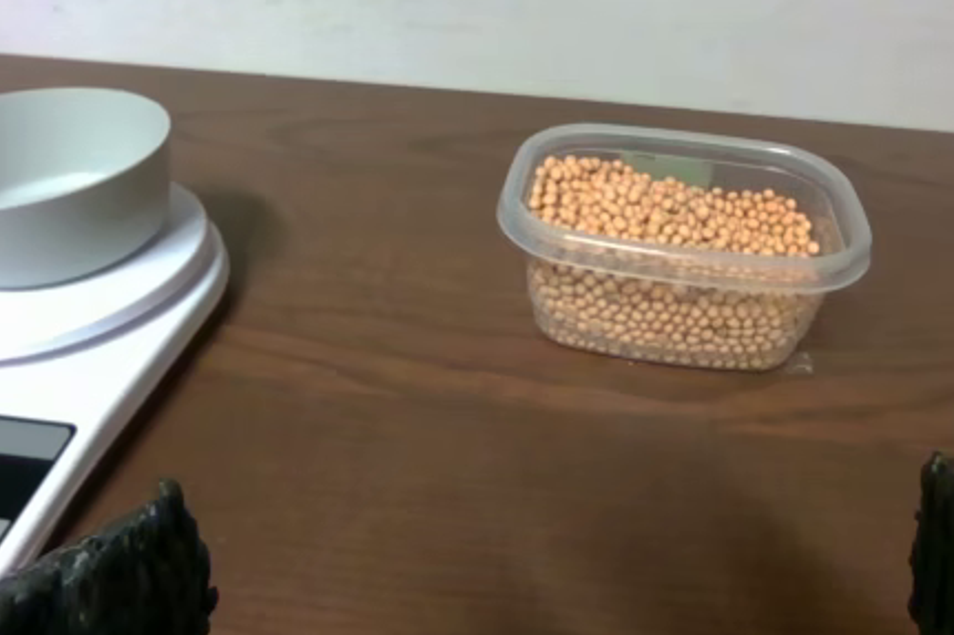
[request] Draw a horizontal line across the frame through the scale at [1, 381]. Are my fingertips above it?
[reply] no
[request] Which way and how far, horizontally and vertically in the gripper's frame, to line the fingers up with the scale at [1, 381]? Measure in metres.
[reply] 0.214m left, 0.077m down
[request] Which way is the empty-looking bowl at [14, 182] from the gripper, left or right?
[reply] left
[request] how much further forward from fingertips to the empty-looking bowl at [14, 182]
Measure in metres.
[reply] roughly 0.269m
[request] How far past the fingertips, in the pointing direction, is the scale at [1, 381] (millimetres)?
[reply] roughly 167mm
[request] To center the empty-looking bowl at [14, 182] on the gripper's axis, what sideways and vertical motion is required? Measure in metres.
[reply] 0.263m left, 0.025m down
